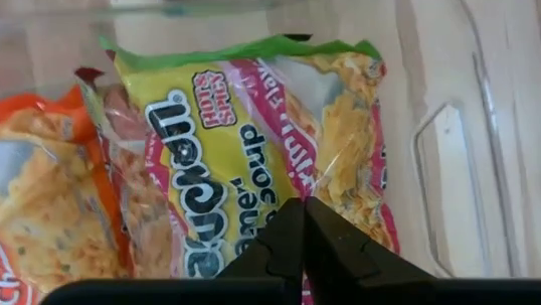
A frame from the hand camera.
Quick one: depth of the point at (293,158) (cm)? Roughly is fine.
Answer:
11
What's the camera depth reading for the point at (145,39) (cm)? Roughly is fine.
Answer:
19
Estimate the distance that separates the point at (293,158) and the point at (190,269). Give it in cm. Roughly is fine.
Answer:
5
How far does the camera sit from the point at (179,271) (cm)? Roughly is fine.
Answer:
11
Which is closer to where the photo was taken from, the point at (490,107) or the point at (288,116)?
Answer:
point at (288,116)
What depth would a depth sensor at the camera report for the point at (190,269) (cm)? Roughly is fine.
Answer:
11
